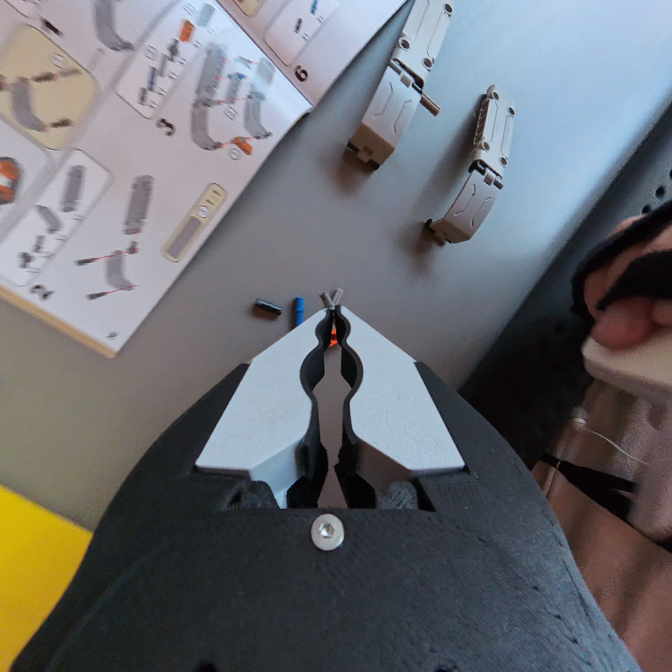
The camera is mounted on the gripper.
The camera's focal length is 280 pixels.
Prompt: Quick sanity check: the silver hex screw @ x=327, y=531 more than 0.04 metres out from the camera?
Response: Yes

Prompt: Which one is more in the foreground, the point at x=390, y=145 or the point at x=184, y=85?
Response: point at x=184, y=85

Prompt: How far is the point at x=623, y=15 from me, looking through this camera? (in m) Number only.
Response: 0.226

